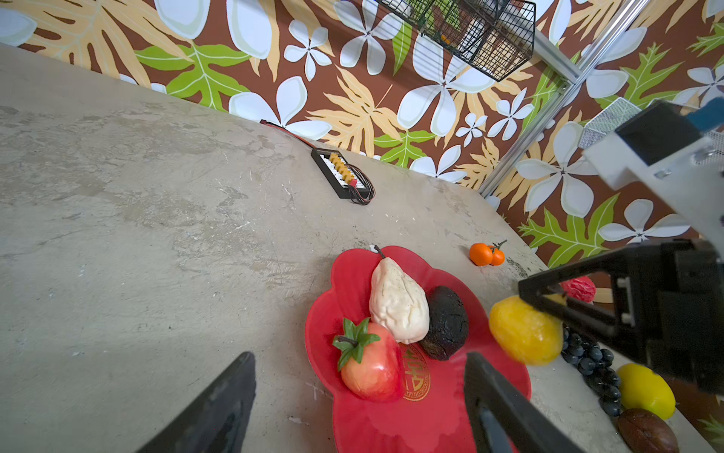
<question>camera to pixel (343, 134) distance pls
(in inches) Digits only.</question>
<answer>26.1</answer>
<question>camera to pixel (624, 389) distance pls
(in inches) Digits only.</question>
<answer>15.1</answer>
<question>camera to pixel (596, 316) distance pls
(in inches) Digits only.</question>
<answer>7.7</answer>
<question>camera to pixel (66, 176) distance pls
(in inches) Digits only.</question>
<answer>10.6</answer>
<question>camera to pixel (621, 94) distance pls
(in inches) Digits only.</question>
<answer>25.3</answer>
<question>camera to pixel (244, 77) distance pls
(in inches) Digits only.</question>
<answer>20.5</answer>
